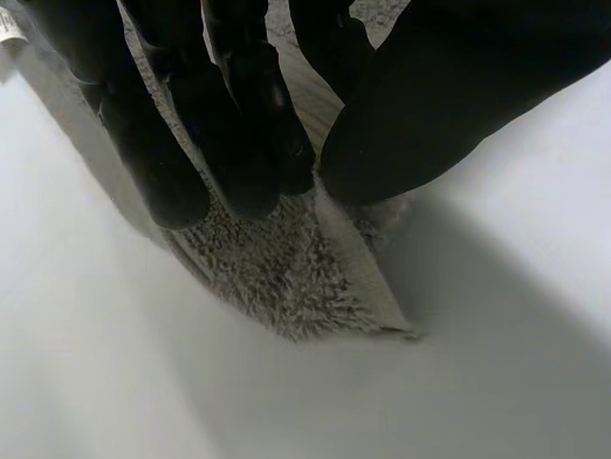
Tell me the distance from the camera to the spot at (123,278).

20.7 cm, roughly.

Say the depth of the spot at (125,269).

Close to 20.8 cm.

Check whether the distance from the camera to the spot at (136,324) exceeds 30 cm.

no

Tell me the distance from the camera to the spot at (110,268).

Roughly 21.1 cm.

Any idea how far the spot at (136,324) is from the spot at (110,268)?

I get 3.1 cm.

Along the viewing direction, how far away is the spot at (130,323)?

Maybe 19.9 cm.

